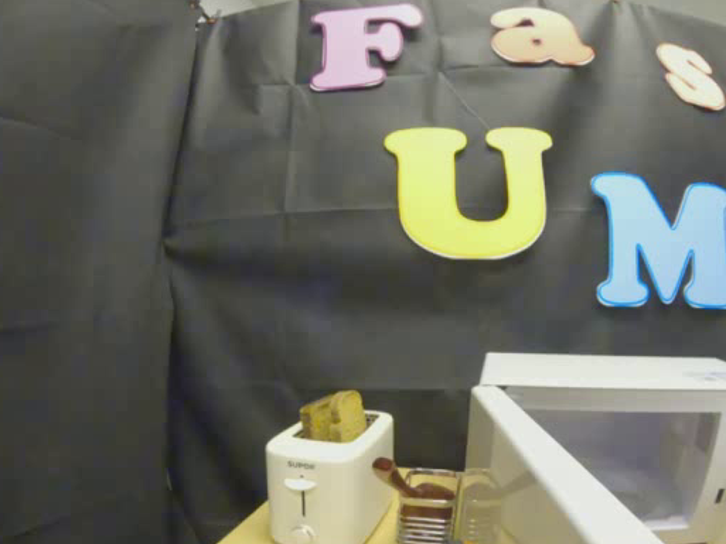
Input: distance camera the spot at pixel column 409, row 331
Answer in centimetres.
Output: ~90.9 cm
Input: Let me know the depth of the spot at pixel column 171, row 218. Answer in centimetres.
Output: ~95.5 cm
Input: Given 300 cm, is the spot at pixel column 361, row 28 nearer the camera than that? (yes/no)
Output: yes
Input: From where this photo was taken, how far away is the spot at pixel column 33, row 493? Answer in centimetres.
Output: ~50.4 cm
